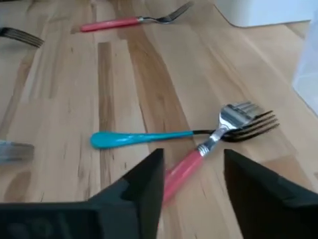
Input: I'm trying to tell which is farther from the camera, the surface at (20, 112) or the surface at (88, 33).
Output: the surface at (88, 33)
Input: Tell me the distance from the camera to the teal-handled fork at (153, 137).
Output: 207 millimeters
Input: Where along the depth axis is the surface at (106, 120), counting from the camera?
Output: 229 millimeters
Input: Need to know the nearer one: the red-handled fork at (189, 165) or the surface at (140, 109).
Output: the red-handled fork at (189, 165)
